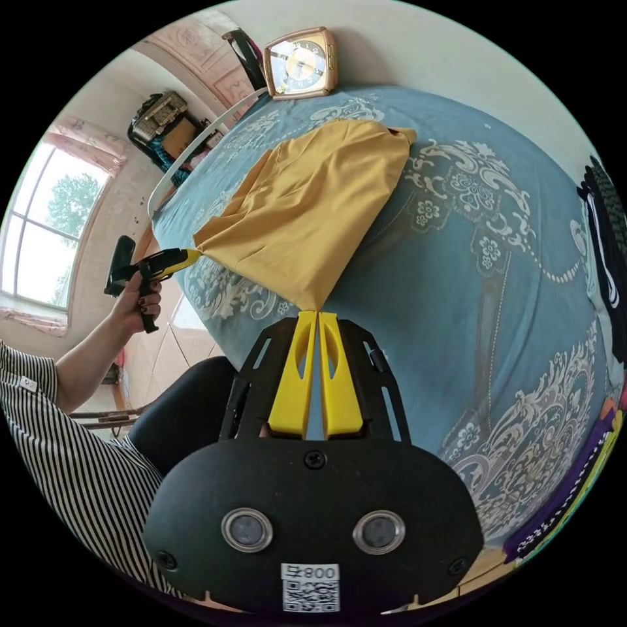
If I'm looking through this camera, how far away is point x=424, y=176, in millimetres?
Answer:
Around 239 millimetres
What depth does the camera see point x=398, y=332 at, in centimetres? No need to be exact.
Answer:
Around 24 centimetres
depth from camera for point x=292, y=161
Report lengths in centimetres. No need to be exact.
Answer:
Around 34 centimetres
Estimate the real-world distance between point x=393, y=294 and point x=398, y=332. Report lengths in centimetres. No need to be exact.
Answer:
Around 6 centimetres
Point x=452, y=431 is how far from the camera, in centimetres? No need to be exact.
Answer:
Around 19 centimetres
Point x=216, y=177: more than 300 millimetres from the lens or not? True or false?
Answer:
True
